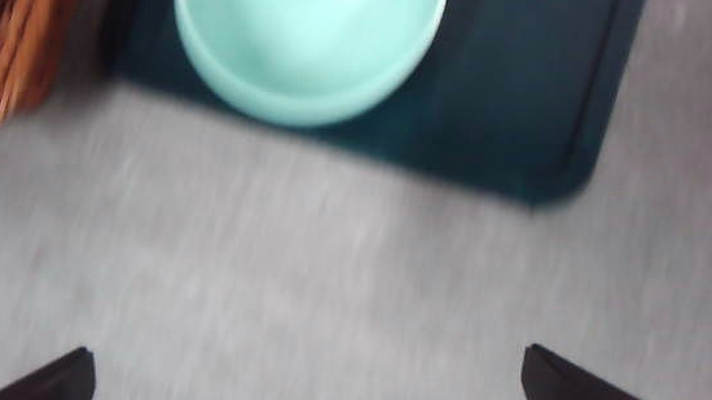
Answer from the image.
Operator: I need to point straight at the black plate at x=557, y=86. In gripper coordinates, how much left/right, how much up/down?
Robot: 0.122 m to the right, then 0.031 m up
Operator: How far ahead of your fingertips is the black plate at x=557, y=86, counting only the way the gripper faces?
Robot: 0.190 m
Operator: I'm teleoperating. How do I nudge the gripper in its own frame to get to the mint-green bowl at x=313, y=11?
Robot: 0.003 m to the right, then 0.066 m up, then 0.223 m forward
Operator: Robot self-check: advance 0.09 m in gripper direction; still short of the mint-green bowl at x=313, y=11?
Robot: Yes
